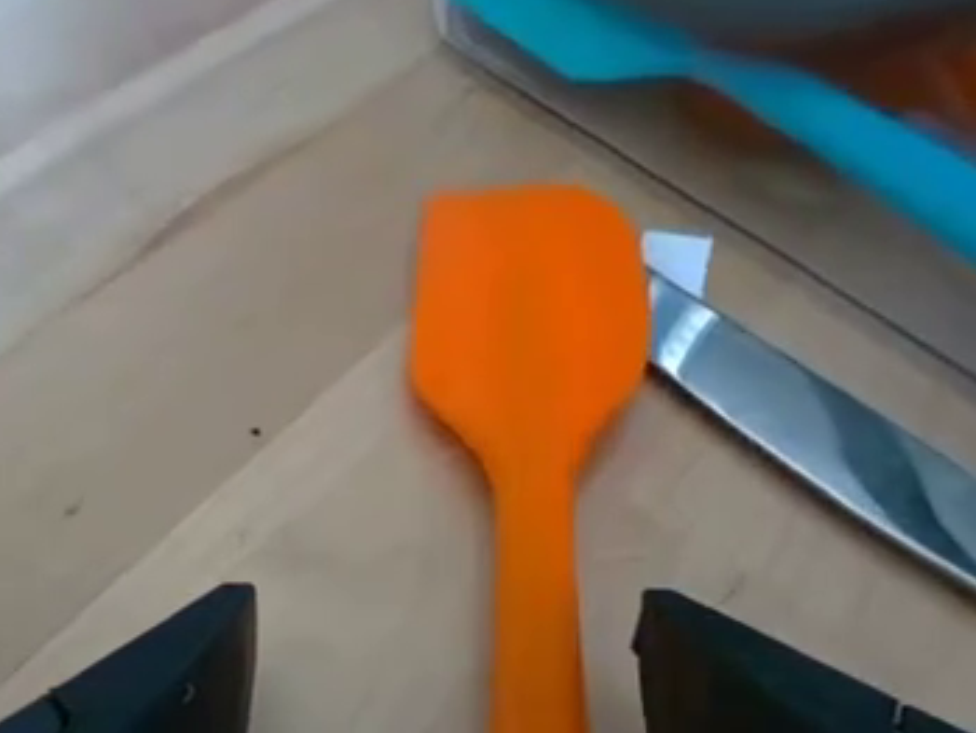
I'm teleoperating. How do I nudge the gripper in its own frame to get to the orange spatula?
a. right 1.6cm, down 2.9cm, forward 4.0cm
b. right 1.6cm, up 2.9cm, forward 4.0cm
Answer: b
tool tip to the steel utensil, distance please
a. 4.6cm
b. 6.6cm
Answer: b
